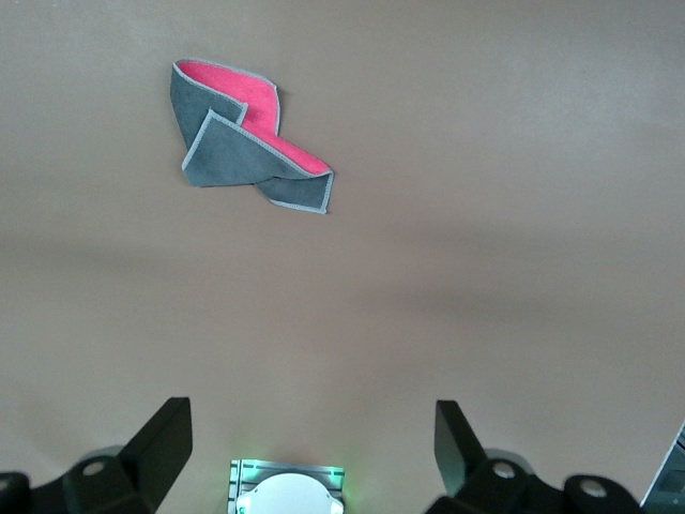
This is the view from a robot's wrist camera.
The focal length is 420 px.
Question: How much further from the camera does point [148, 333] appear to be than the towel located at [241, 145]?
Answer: 0.101m

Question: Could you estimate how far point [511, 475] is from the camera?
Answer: 0.100m

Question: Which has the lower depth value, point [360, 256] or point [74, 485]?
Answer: Point [74, 485]

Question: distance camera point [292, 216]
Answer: 0.568m

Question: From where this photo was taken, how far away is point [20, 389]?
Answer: 0.634m

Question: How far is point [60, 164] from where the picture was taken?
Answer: 0.529m

